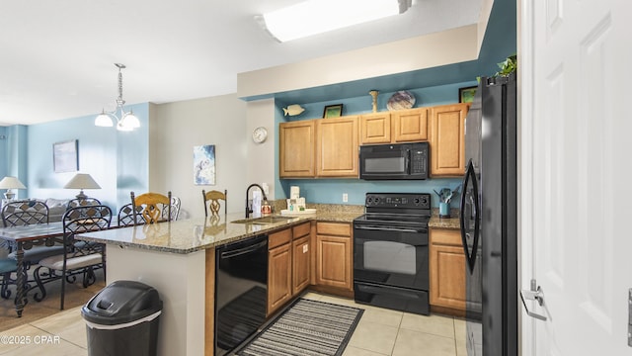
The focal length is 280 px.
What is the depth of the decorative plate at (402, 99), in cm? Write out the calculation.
Endpoints: (386, 103), (416, 99)
Actual span ≈ 35.3 cm
Span in the image = √((416 - 386)² + (103 - 99)²) = 30 px
Distance = focal length · actual span / span in the image = 280 · 35.3 / 30 = 329.5 cm
